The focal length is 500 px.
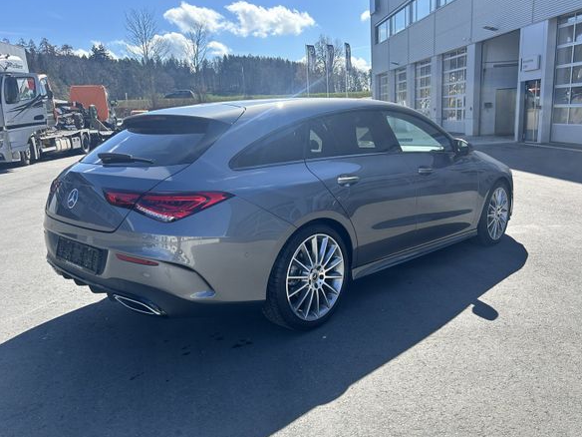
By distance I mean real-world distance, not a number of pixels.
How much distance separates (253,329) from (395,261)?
1391mm

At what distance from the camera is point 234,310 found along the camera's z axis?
126 inches

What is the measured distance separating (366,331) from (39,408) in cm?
209

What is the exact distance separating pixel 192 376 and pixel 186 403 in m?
0.29

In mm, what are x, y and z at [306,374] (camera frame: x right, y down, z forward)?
(94, 945, 3030)

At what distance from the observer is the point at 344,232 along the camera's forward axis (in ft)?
12.5

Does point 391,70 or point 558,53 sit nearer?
point 558,53

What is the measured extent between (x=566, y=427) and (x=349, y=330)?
1.52 meters

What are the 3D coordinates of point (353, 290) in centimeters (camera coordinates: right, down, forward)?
(55, 64, 440)

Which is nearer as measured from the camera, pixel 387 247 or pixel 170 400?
pixel 170 400

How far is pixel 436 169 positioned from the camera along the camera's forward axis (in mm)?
4594

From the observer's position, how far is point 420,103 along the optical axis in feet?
102

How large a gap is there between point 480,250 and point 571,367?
247 cm

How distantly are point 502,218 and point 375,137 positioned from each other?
2.27 m

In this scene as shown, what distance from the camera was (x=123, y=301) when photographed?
3216 mm

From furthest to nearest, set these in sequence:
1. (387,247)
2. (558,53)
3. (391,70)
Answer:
(391,70) > (558,53) > (387,247)

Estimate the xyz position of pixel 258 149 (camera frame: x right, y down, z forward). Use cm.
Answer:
(-22, -47, 339)

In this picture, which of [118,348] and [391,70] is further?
[391,70]

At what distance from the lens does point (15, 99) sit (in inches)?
623

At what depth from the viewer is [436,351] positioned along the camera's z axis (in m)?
3.22

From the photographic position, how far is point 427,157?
4.54m

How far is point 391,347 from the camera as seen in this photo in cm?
332

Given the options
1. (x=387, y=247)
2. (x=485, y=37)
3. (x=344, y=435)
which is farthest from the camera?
(x=485, y=37)
